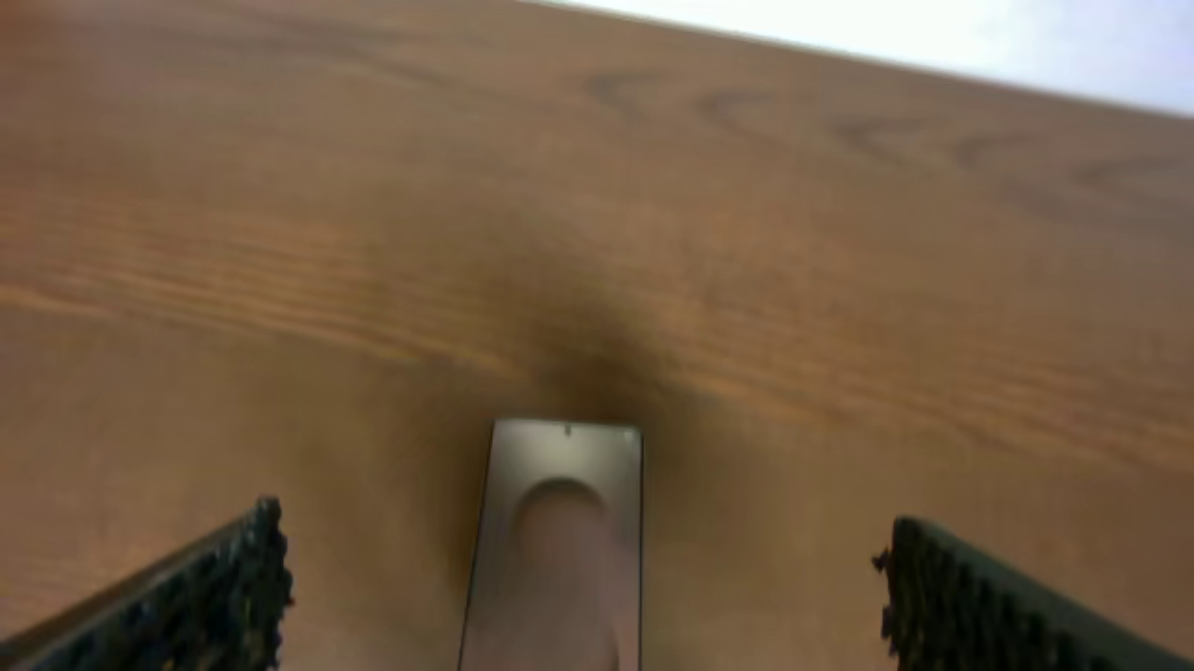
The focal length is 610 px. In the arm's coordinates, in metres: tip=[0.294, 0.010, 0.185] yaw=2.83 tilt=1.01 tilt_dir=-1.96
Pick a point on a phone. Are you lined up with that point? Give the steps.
Phone: at (553, 612)
Going straight down, the gripper lands at: (540, 649)
Error right in the image ≈ 0.005 m
Error up in the image ≈ 0.014 m
Image right, in the arm's axes = (cos(yaw), sin(yaw)) = (cos(2.83), sin(2.83)) = (-0.952, 0.307)
Image up, in the arm's axes = (-sin(yaw), cos(yaw)) = (-0.307, -0.952)
Move = error right × image right + error up × image up = 0.005 × (-0.952, 0.307) + 0.014 × (-0.307, -0.952) = (-0.009, -0.012) m
Goal = tip + move = (0.294, 0.010) + (-0.009, -0.012) = (0.285, -0.002) m
Distance to move = √((-0.009)² + (-0.012)²) = 0.015 m
Lined up (within 0.02 m)? 0.015 < 0.02, so yes
